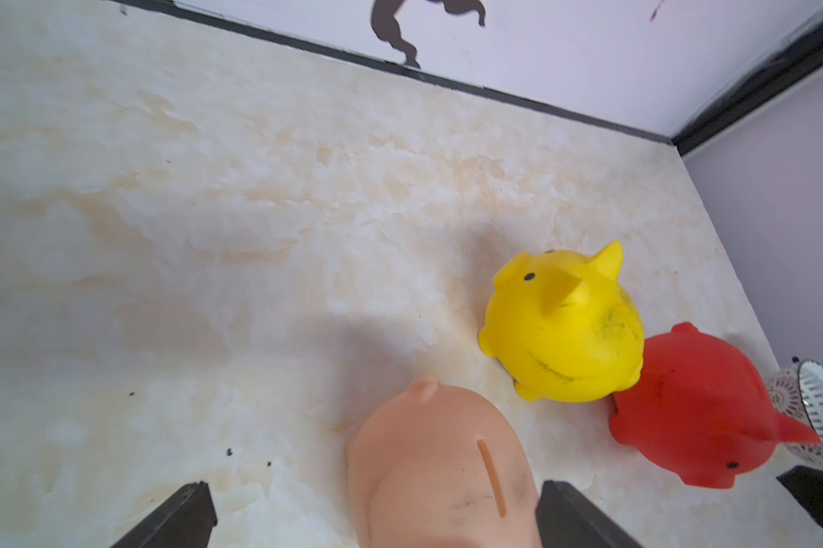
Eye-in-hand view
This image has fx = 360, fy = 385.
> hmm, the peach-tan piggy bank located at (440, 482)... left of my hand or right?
Right
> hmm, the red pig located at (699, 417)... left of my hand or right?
Right
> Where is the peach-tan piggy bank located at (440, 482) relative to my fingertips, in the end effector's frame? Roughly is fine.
1 in right / 2 in down / 2 in forward
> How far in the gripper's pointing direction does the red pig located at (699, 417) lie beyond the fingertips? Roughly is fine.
6 in
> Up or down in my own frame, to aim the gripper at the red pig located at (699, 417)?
Down
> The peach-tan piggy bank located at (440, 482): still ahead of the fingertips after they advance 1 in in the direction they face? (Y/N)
Y
